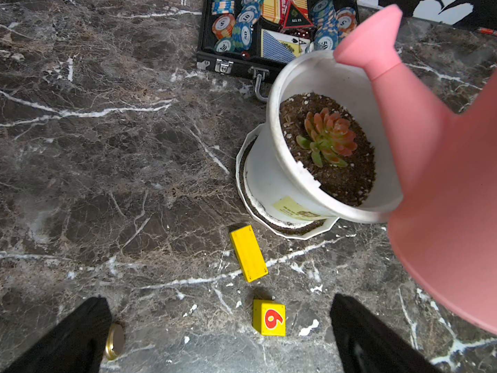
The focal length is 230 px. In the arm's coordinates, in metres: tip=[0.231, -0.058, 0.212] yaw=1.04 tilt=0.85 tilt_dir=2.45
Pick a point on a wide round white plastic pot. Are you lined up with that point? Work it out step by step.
Wide round white plastic pot: at (284, 188)
Going straight down, the gripper lands at: (188, 282)
Gap right in the image ≈ 0.084 m
Gap up in the image ≈ 0.084 m
Image right, in the arm's axes = (cos(yaw), sin(yaw)) = (cos(1.04), sin(1.04)) = (0.506, 0.862)
Image up, in the arm's axes = (-sin(yaw), cos(yaw)) = (-0.862, 0.506)
Move = gap right × image right + gap up × image up = 0.084 × (0.506, 0.862) + 0.084 × (-0.862, 0.506) = (-0.030, 0.115) m
Target = tip + move = (0.231, -0.058) + (-0.030, 0.115) = (0.201, 0.057) m
Length of the move = √((-0.030)² + 0.115²) = 0.119 m
Lined up (within 0.02 m)? 0.119 ≥ 0.02, so no
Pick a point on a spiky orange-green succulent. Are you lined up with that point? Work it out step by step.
Spiky orange-green succulent: at (328, 129)
Going straight down, the gripper lands at: (188, 282)
Gap right in the image ≈ 0.129 m
Gap up in the image ≈ 0.141 m
Image right, in the arm's axes = (cos(yaw), sin(yaw)) = (cos(1.04), sin(1.04)) = (0.506, 0.862)
Image up, in the arm's axes = (-sin(yaw), cos(yaw)) = (-0.862, 0.506)
Move = gap right × image right + gap up × image up = 0.129 × (0.506, 0.862) + 0.141 × (-0.862, 0.506) = (-0.056, 0.183) m
Target = tip + move = (0.231, -0.058) + (-0.056, 0.183) = (0.175, 0.125) m
Length of the move = √((-0.056)² + 0.183²) = 0.191 m
Lined up (within 0.02 m)? 0.191 ≥ 0.02, so no
